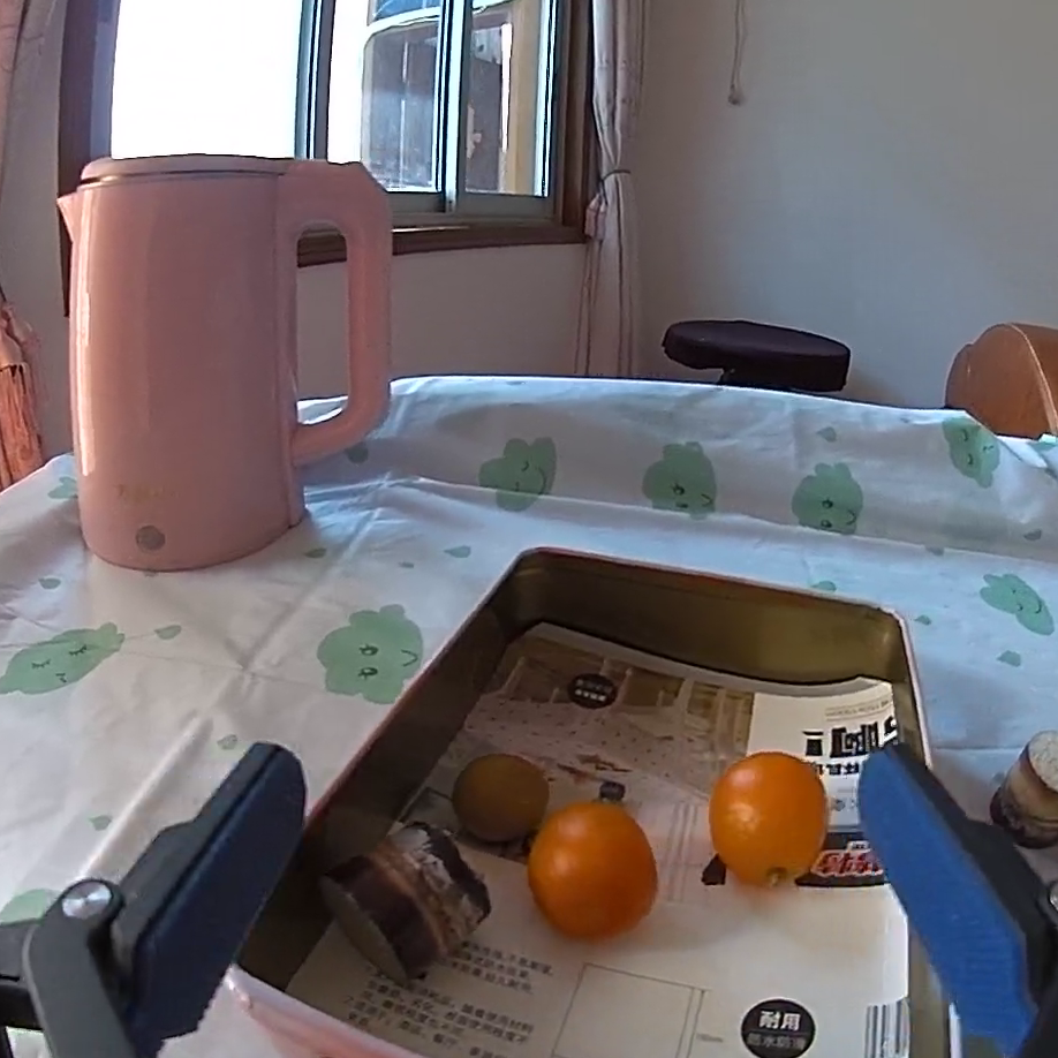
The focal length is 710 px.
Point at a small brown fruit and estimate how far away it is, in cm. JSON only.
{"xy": [501, 798], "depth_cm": 19.0}
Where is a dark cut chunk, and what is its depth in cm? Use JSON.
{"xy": [409, 901], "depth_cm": 14.5}
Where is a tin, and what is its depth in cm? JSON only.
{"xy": [720, 590], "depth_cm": 26.3}
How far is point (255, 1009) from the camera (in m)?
0.11
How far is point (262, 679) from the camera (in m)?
0.26
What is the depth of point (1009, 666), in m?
0.29
